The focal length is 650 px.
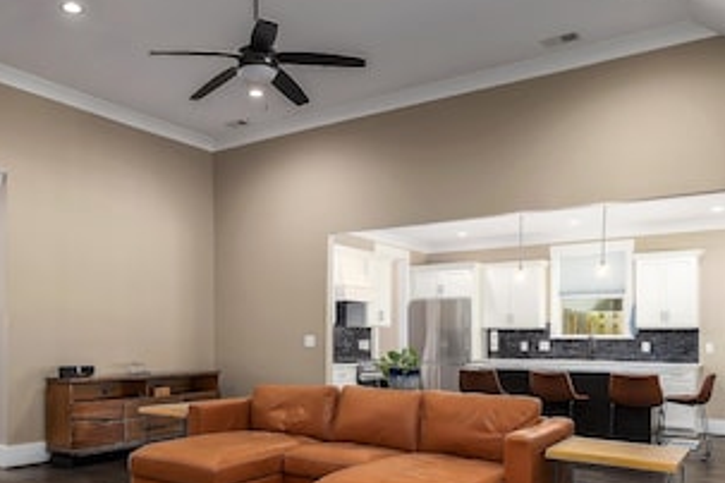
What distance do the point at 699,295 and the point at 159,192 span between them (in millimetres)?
6856

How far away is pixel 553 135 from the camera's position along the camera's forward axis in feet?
19.2

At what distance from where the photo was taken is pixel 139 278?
6.80 metres

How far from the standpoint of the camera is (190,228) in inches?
295

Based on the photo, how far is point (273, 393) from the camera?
4931 millimetres

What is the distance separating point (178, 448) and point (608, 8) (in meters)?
4.30

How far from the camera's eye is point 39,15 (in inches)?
192

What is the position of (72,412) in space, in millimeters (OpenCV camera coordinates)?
(-2649, 1558, 5523)

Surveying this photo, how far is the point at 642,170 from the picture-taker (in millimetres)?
5468

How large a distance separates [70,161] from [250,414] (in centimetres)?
317

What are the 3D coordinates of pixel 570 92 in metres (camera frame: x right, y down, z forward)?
(1.64, -1.16, 5.83)

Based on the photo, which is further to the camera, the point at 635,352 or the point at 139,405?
the point at 635,352

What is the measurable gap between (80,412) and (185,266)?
2.25 m

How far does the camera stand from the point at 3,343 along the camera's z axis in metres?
5.49

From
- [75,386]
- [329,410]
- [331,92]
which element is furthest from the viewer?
[331,92]

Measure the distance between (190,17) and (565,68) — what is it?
304 cm

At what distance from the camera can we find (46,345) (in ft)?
19.1

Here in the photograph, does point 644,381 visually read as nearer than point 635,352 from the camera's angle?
Yes

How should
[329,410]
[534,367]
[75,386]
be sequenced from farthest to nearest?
[534,367], [75,386], [329,410]

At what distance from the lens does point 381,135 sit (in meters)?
6.78

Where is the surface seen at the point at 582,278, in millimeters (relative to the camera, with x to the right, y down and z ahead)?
(2978, 593, 9515)

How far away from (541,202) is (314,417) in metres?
2.67

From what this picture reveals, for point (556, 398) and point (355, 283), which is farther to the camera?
point (355, 283)
